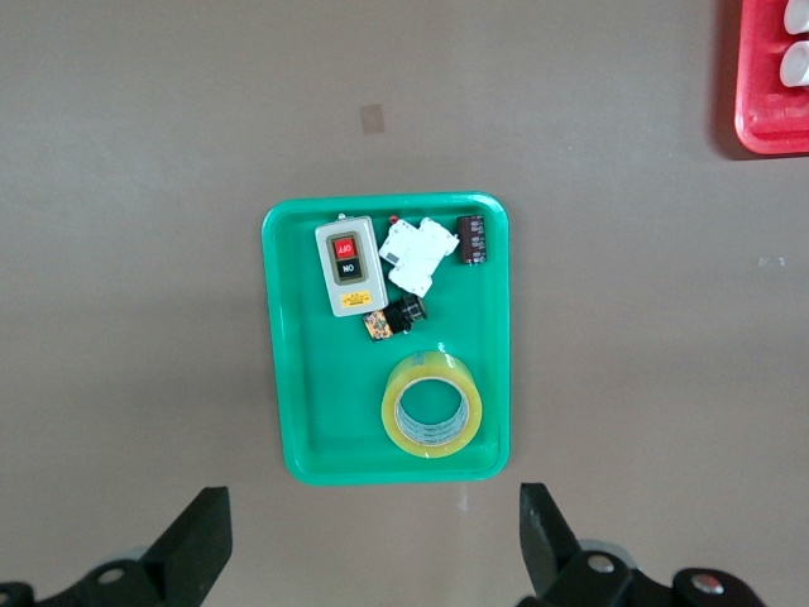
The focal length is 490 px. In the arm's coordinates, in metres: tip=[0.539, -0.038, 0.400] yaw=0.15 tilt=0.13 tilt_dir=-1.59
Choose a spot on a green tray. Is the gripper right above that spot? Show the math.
Green tray: pixel (333, 372)
Going straight down, the gripper lands at: (406, 291)
Error right in the picture ≈ -0.090 m
Error up in the picture ≈ -0.100 m
Picture right, in the arm's axes = (cos(yaw), sin(yaw)) = (cos(0.15), sin(0.15)) = (0.989, 0.149)
Picture up, in the arm's axes = (-sin(yaw), cos(yaw)) = (-0.149, 0.989)
Move = error right × picture right + error up × picture up = -0.090 × (0.989, 0.149) + (-0.100) × (-0.149, 0.989) = (-0.074, -0.112) m
Goal = tip + move = (0.539, -0.038) + (-0.074, -0.112) = (0.465, -0.150) m
Distance to move = √((-0.074)² + (-0.112)²) = 0.134 m
Lined up (within 0.02 m)? 0.134 ≥ 0.02, so no
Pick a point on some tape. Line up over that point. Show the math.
Tape: pixel (443, 439)
Going straight down, the gripper lands at: (406, 291)
Error right in the picture ≈ 0.038 m
Error up in the picture ≈ -0.169 m
Picture right, in the arm's axes = (cos(yaw), sin(yaw)) = (cos(0.15), sin(0.15)) = (0.989, 0.149)
Picture up, in the arm's axes = (-sin(yaw), cos(yaw)) = (-0.149, 0.989)
Move = error right × picture right + error up × picture up = 0.038 × (0.989, 0.149) + (-0.169) × (-0.149, 0.989) = (0.063, -0.161) m
Goal = tip + move = (0.539, -0.038) + (0.063, -0.161) = (0.602, -0.199) m
Distance to move = √(0.063² + (-0.161)²) = 0.173 m
Lined up before the move (within 0.02 m)? 0.173 ≥ 0.02, so no
